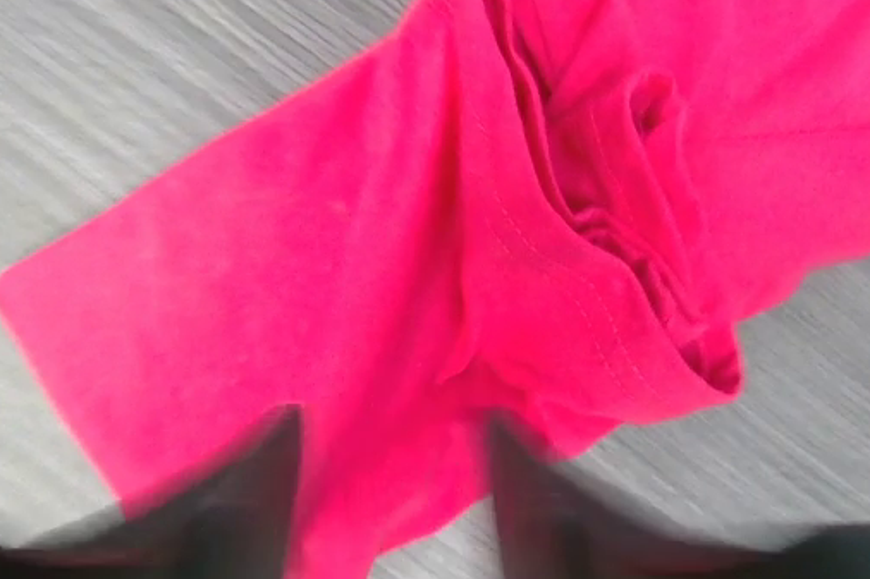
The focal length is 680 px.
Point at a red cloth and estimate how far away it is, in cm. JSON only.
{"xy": [612, 134], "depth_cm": 18.7}
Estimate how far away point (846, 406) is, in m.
0.23
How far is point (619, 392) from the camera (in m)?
0.19
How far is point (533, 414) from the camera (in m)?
0.20
